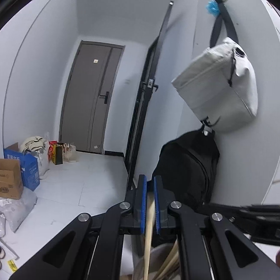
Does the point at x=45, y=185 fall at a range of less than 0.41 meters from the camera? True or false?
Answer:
False
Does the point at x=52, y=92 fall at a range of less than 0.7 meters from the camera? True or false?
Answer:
False
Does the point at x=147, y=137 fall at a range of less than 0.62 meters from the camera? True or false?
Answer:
False
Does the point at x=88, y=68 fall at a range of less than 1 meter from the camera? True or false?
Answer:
False
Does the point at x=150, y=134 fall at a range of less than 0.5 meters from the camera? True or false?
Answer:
False
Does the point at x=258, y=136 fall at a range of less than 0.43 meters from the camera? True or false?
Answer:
True
